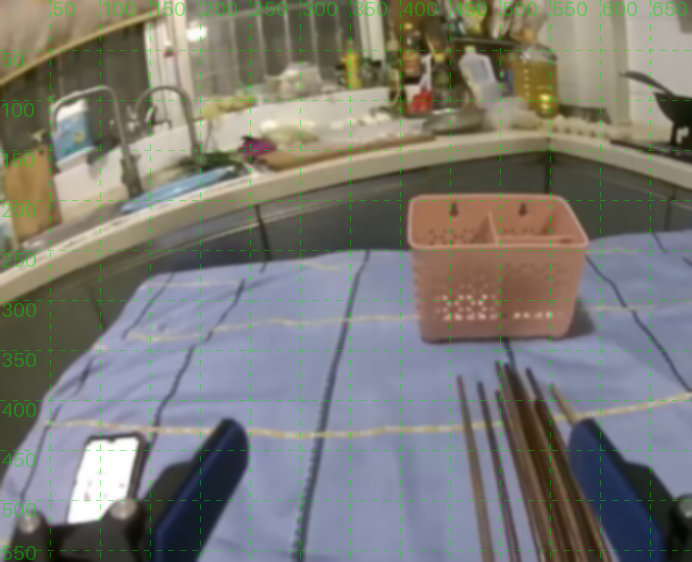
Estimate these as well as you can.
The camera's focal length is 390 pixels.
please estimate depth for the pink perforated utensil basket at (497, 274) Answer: 32.1 cm.
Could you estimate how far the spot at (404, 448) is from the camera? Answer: 26.5 cm.
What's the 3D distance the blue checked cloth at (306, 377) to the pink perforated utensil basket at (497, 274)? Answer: 19.3 cm.
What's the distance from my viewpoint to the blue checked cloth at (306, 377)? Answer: 34.9 cm.
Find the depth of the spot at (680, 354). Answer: 27.5 cm.
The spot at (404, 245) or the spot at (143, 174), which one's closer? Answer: The spot at (404, 245).
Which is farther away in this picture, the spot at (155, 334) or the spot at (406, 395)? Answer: The spot at (155, 334).
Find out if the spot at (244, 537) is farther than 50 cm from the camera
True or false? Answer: False.
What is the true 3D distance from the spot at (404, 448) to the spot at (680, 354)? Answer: 28.8 cm.
